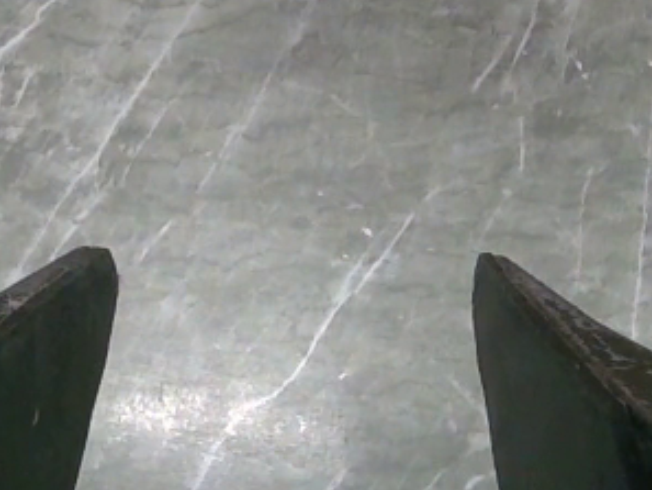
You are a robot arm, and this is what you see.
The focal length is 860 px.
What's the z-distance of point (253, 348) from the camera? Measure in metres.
Roughly 0.322 metres from the viewpoint.
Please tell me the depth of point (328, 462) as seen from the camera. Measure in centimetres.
The camera is 32.9 centimetres from point (328, 462).
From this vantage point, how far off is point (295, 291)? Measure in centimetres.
It's 31.8 centimetres away.
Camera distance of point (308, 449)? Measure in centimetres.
Around 32.8 centimetres.
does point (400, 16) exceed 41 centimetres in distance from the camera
No
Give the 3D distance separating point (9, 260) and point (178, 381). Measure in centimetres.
My estimate is 7.6 centimetres.
